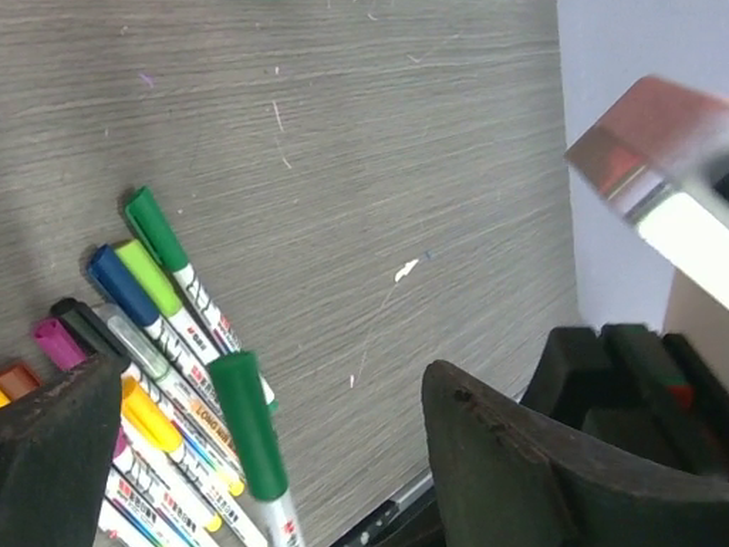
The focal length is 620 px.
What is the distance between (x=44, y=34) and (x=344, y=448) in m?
0.287

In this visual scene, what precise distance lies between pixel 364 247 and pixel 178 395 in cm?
16.6

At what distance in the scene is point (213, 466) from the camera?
0.301 metres

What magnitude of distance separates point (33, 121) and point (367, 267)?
0.737ft

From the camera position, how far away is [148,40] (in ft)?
0.914

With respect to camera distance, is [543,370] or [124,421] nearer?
[543,370]

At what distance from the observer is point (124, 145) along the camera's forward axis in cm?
27.0

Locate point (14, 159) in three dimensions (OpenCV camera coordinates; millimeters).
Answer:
(-141, -46, 232)

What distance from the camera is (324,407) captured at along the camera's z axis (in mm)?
378

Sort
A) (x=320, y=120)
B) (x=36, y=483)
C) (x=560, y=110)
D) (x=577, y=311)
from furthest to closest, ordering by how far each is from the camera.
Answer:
(x=577, y=311)
(x=560, y=110)
(x=320, y=120)
(x=36, y=483)

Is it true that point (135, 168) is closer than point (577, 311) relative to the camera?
Yes

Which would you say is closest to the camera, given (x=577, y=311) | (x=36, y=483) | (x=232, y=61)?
(x=36, y=483)

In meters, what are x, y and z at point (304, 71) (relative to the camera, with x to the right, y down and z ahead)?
(-0.036, -0.116, 0.357)

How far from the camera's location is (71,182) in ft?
0.822

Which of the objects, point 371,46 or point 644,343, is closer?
point 644,343

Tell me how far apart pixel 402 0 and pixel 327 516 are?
0.343m

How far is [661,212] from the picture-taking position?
0.361ft

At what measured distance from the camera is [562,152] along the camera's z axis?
0.626 meters

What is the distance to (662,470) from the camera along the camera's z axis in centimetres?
8.3

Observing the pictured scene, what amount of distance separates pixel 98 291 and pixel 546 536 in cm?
23.1

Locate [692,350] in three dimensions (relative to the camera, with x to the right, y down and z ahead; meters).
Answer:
(0.074, 0.018, 0.150)

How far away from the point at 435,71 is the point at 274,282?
213 millimetres

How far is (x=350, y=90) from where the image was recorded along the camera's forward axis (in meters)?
0.388
